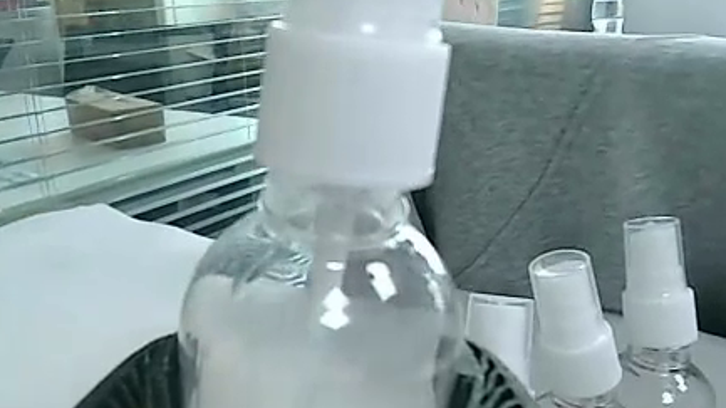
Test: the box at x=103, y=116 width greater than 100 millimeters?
no

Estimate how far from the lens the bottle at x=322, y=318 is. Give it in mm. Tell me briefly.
It's about 106 millimeters away.

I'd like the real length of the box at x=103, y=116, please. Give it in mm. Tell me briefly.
Maybe 127 millimeters.

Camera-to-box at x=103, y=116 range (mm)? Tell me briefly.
Its depth is about 901 millimeters.

